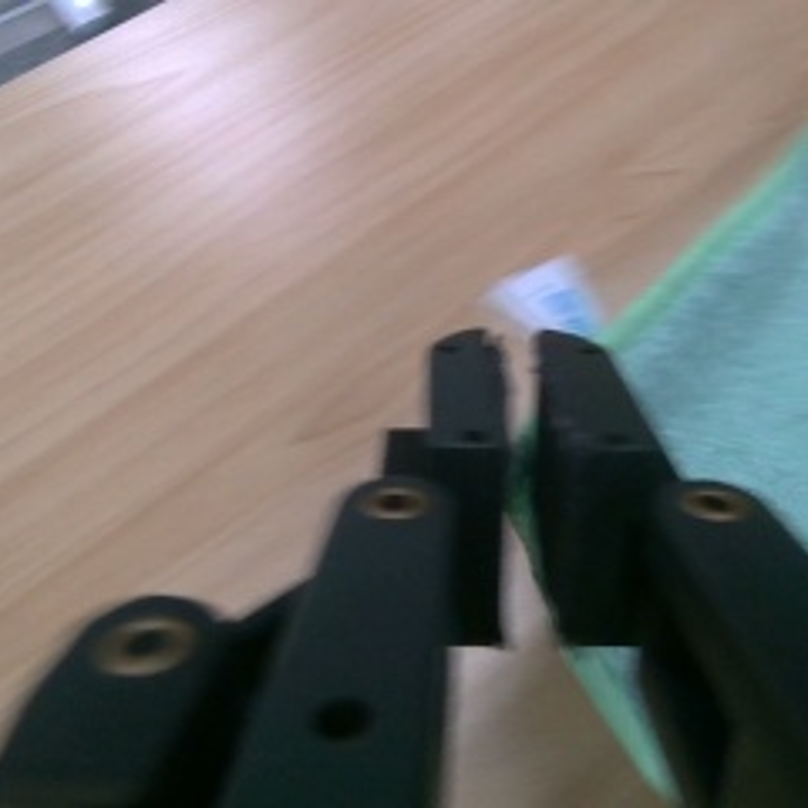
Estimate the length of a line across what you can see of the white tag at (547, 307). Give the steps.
Real size ≈ 2.5 cm
Edges: (517, 320), (589, 291)
Size in pixels = √((589 - 517)² + (320 - 291)²) = 78 px
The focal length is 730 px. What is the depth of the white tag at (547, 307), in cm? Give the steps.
Depth = focal length × real size / size in pixels = 730 × 2.5 / 78 = 23.4 cm
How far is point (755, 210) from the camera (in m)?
0.239
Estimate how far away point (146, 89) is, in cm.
28.3
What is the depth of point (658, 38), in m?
0.281
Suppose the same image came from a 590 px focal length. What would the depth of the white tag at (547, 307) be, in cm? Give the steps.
Depth = focal length × real size / size in pixels = 590 × 2.5 / 78 = 18.9 cm
